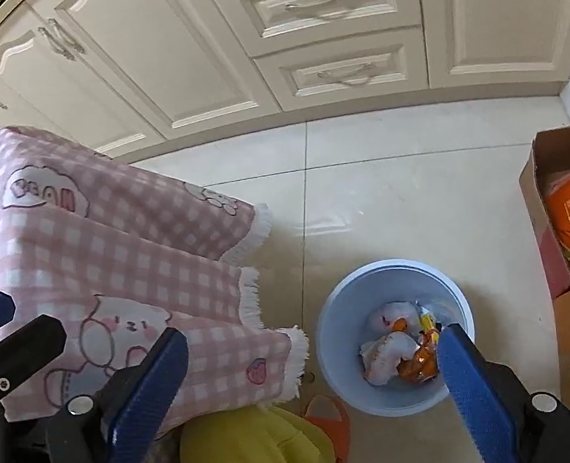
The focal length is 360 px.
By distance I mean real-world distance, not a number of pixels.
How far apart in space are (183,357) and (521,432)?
10.3 centimetres

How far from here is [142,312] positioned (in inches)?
10.36

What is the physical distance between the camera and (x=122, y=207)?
1.125ft

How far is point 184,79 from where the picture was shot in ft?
2.864

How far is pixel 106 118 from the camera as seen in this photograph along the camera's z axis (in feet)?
3.324

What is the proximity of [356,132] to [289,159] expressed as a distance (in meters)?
0.204

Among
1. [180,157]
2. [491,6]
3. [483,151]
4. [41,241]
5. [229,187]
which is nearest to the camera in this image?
[41,241]

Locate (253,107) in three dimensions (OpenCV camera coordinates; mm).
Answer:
(-92, -348, 980)

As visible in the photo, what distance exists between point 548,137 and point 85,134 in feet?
4.377

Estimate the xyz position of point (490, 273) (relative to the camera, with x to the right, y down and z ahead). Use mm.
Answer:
(461, 97, 727)

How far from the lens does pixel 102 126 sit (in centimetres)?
105.1

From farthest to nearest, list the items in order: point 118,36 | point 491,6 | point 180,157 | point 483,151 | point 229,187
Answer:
point 180,157 → point 229,187 → point 483,151 → point 118,36 → point 491,6

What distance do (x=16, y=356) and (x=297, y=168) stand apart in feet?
3.090

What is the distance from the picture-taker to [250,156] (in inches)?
42.83

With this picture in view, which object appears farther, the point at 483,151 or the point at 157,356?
the point at 483,151

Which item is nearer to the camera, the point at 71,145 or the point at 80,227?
the point at 80,227

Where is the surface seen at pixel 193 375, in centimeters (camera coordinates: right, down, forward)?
(-7.5, 11.5, 27.2)

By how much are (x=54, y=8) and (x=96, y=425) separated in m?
0.915

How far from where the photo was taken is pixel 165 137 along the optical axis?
1.121 metres

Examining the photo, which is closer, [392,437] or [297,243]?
[392,437]

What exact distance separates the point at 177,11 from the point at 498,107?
85.7 centimetres

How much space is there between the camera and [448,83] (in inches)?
32.17

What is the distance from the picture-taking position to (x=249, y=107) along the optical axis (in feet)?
3.218
